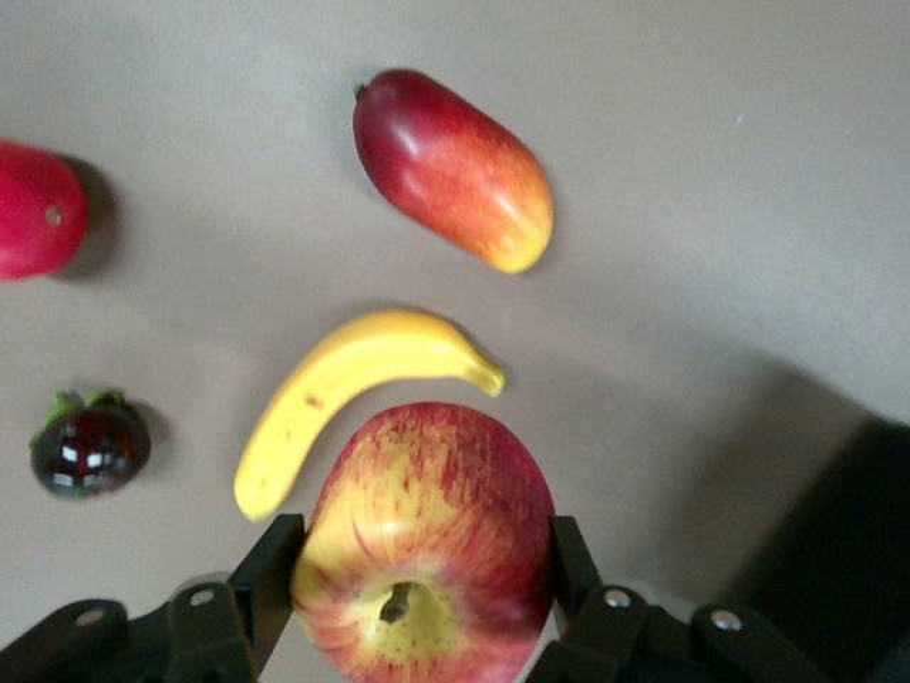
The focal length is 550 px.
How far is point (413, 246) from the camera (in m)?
0.330
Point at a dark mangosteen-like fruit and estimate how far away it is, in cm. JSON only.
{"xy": [87, 443], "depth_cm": 32.2}
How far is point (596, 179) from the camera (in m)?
0.316
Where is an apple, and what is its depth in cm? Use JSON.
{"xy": [423, 541], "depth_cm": 12.0}
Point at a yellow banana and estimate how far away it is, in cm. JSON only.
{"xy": [354, 386], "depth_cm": 31.7}
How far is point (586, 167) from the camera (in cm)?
31.4
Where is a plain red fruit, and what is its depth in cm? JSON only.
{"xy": [27, 208], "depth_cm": 27.3}
